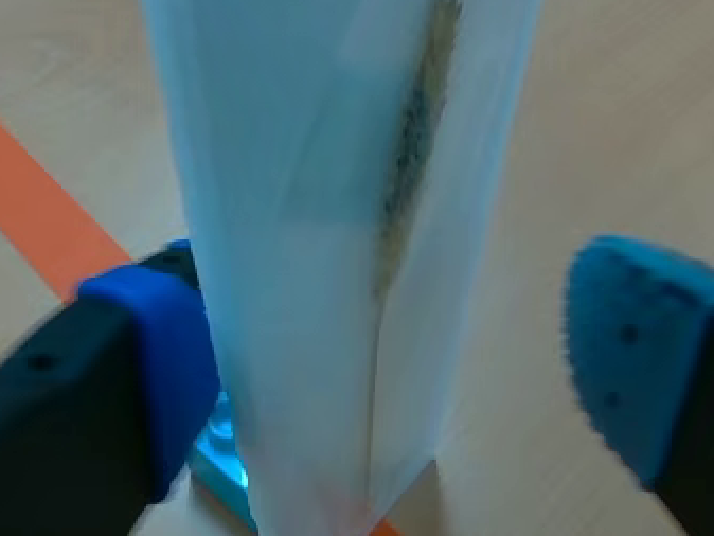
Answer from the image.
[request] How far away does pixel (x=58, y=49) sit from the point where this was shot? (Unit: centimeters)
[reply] About 23.4 centimeters
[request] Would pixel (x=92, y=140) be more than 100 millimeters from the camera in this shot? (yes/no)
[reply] Yes
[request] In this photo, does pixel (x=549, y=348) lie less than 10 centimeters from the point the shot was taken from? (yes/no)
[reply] No
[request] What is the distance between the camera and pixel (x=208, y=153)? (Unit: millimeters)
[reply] About 69 millimeters
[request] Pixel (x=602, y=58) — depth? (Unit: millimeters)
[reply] About 240 millimeters
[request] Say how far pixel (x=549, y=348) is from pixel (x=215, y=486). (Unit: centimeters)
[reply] About 7.9 centimeters
